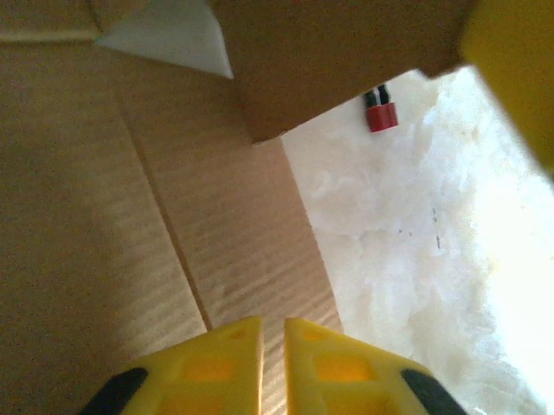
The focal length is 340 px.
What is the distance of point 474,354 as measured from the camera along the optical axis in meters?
0.190

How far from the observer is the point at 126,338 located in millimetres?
87

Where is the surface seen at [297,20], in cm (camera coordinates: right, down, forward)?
(0.7, -4.8, 8.4)

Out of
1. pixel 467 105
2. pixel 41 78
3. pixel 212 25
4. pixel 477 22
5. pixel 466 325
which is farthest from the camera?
pixel 467 105

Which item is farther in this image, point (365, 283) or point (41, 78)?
point (365, 283)

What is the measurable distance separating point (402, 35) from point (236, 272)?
0.077m

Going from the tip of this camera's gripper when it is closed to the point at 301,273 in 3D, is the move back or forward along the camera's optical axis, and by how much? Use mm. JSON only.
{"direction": "forward", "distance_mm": 29}

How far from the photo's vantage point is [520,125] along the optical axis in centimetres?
4.4

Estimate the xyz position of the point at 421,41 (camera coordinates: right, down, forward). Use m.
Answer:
(0.028, -0.032, 0.064)

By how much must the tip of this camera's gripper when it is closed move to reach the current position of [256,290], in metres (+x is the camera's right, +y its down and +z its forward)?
(-0.006, -0.008, 0.017)

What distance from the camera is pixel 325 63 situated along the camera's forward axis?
8.2 centimetres

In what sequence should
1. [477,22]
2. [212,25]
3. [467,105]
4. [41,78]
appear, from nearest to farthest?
[477,22] < [41,78] < [212,25] < [467,105]

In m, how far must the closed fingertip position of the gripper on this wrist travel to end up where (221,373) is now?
0.024

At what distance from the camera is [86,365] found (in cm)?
8.1

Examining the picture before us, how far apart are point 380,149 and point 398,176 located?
17 mm

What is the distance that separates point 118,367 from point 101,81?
2.90 inches

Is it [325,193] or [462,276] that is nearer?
[325,193]

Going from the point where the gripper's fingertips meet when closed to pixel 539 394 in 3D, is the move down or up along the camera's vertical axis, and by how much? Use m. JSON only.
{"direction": "down", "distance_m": 0.096}

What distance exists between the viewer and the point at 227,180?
0.108 meters

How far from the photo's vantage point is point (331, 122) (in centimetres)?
13.8

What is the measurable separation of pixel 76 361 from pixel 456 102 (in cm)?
22.2

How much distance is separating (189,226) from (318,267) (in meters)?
0.053

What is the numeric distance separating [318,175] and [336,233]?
2.4 cm

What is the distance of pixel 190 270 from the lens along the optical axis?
98 mm

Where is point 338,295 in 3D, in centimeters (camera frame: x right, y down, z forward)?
(2.6, 3.3, 13.3)

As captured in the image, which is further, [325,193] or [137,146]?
[325,193]

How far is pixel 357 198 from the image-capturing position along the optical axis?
143 mm
